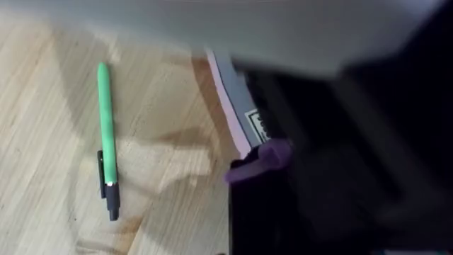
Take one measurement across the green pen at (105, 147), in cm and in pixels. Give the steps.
Physical size ~ 14.6 cm
Endpoints: (100, 62), (111, 220)
Apparent size = sqrt((111 - 100)**2 + (220 - 62)**2) = 158 px
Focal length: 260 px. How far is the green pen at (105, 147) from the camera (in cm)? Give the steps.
Distance from the camera = focal length * physical size / apparent size = 260 * 14.6 / 158 = 24.0 cm
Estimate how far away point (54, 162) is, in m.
0.236
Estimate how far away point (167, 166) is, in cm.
24.8
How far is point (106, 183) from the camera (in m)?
0.232
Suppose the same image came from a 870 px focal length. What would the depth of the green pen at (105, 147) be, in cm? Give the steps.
Distance from the camera = focal length * physical size / apparent size = 870 * 14.6 / 158 = 80.4 cm
